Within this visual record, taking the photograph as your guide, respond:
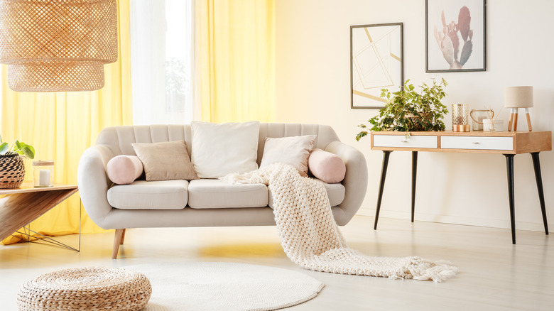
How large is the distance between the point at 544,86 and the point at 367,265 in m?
2.09

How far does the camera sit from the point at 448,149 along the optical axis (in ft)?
13.6

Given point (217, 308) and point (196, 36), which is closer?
point (217, 308)

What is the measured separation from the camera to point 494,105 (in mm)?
4523

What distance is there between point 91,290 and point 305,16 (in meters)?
3.80

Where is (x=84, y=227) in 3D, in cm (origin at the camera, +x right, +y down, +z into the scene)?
(-139, 52, 436)

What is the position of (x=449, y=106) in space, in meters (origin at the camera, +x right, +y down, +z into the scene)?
(1.36, -0.39, 4.75)

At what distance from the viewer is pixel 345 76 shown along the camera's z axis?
17.3ft

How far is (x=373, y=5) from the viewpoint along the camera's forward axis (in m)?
5.09

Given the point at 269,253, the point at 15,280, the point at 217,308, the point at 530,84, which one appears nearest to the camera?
the point at 217,308

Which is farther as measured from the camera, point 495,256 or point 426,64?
point 426,64

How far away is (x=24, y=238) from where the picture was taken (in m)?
4.05

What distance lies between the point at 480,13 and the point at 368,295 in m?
2.71

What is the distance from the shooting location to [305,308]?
2.58 metres

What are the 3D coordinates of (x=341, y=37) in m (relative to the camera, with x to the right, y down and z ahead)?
(0.57, -1.03, 5.29)

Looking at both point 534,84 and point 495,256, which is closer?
point 495,256

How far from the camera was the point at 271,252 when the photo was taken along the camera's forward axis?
12.2ft

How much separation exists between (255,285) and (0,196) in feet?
6.82

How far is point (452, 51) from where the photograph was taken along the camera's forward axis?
4.70 meters

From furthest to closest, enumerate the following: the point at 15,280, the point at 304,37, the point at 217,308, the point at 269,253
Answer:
the point at 304,37 → the point at 269,253 → the point at 15,280 → the point at 217,308

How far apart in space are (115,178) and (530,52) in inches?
119

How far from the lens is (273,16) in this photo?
5711 millimetres

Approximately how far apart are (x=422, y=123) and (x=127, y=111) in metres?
2.18
